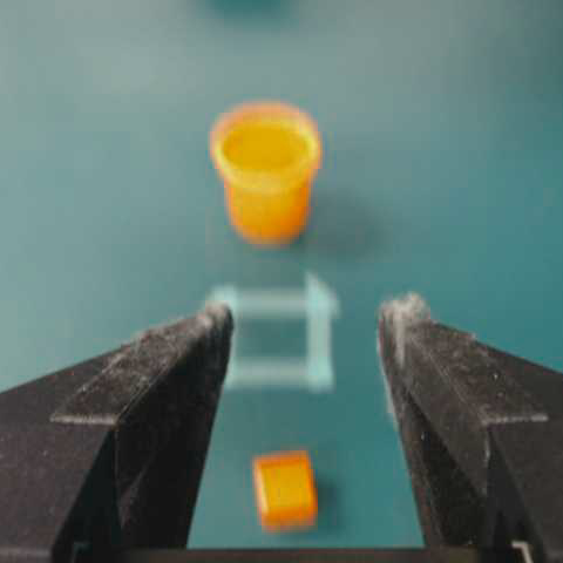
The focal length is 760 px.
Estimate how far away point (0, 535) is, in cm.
7.7
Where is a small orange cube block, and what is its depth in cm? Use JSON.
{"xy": [283, 475], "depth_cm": 35.4}
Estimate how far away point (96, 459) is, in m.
0.079
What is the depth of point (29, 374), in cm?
42.1
